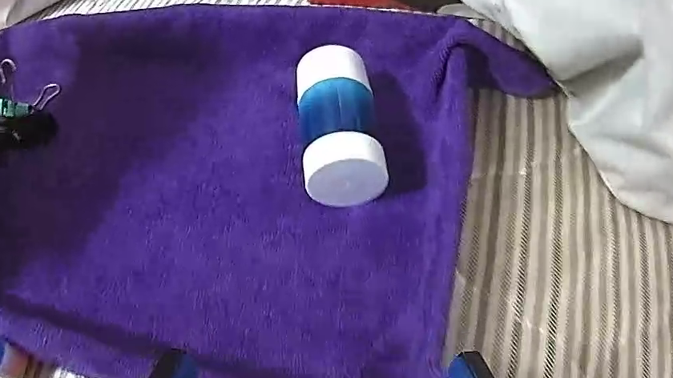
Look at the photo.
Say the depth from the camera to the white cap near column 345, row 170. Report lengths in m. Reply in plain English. The distance from the camera to the white cap near column 345, row 170 is 0.202m.
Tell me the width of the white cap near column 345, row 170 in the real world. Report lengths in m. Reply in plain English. The real-world width of the white cap near column 345, row 170 is close to 0.034m.
